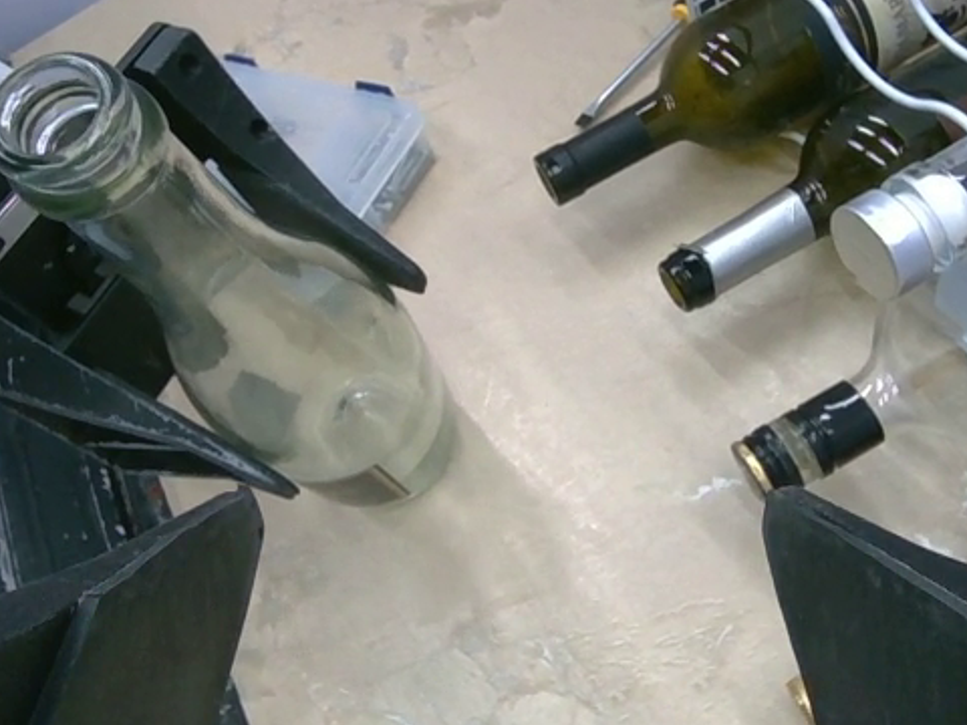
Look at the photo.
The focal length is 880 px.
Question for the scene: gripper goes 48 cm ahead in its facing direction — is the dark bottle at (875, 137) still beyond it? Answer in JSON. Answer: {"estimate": false}
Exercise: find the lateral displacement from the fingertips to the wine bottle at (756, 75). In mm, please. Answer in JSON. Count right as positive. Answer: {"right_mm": 122}
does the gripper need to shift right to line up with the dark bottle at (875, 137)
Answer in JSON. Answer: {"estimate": true}
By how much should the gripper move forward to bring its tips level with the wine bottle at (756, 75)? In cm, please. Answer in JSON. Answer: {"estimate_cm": 30.8}
